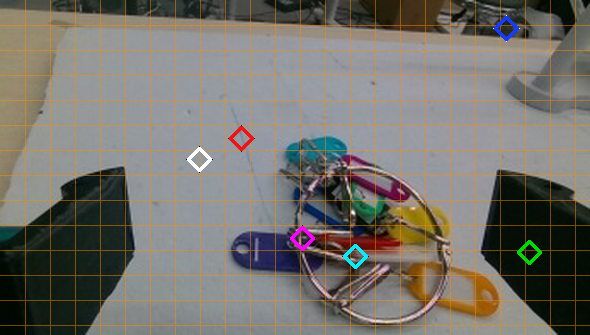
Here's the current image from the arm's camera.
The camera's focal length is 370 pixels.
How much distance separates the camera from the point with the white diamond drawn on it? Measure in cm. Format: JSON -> {"estimate_cm": 23.6}
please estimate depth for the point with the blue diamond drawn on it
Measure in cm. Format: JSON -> {"estimate_cm": 208.8}
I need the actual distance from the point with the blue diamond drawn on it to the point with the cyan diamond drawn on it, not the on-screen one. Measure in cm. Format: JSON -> {"estimate_cm": 235.0}
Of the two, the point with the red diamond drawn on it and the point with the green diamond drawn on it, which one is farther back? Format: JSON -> {"estimate": "point with the red diamond drawn on it"}
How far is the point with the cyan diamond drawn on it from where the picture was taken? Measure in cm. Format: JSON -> {"estimate_cm": 19.1}
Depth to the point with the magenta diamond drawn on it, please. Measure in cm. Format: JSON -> {"estimate_cm": 19.3}
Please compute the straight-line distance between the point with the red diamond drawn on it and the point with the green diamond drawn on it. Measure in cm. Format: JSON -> {"estimate_cm": 20.1}
